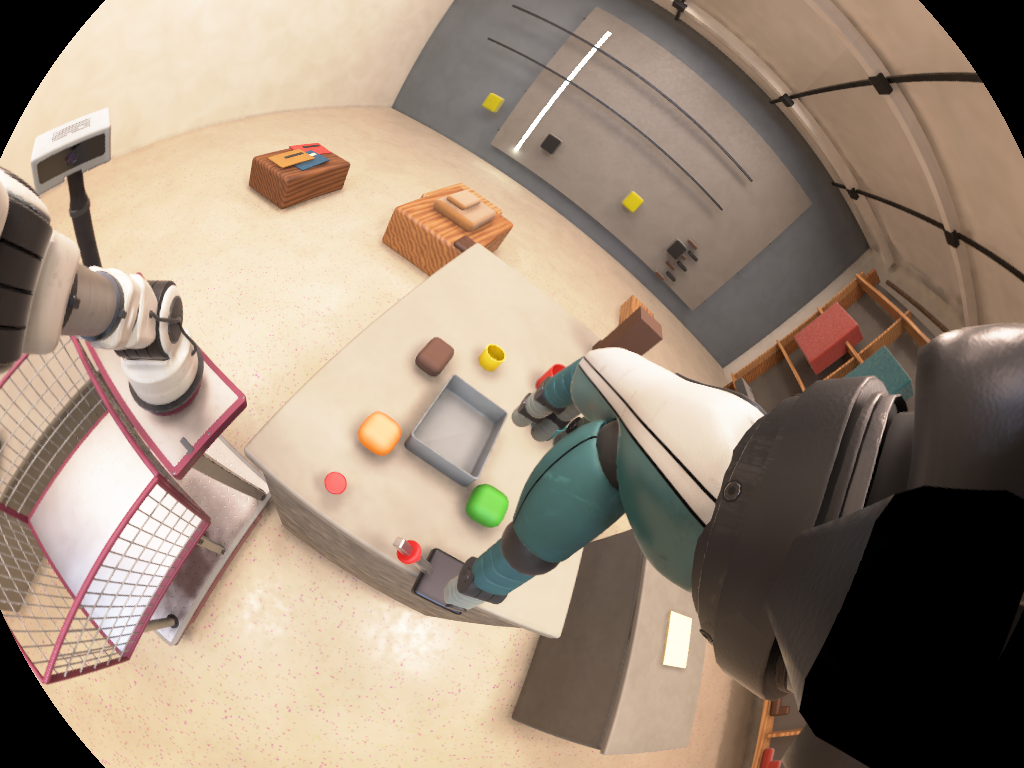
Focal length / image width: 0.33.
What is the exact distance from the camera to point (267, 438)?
501 millimetres

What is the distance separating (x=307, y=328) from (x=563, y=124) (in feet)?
15.418

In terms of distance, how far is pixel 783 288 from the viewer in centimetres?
439.7

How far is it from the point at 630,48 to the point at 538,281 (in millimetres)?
4010

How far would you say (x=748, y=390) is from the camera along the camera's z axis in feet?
12.265

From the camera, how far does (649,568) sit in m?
1.151

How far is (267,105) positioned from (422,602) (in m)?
5.140

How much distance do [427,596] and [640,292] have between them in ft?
17.657

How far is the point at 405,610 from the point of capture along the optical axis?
1134 mm

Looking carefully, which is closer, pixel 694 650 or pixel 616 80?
pixel 694 650

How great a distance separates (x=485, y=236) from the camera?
2458mm

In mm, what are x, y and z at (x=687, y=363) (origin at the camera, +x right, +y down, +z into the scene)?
(2603, -304, 4535)

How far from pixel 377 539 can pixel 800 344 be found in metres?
4.730

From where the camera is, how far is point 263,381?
1.299m

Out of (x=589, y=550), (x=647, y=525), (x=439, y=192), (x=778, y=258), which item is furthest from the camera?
(x=778, y=258)

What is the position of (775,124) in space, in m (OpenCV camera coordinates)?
(3.957, -3.897, 2.851)

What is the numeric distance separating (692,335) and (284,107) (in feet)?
24.494

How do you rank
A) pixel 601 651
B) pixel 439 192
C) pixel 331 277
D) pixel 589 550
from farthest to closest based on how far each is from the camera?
1. pixel 439 192
2. pixel 331 277
3. pixel 589 550
4. pixel 601 651

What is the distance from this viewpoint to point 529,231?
12.748 ft

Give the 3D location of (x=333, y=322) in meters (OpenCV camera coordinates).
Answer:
(-1.007, -0.347, 1.699)

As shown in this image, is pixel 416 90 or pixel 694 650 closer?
pixel 694 650

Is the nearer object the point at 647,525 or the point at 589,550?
the point at 647,525

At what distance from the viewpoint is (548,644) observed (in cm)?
124.6
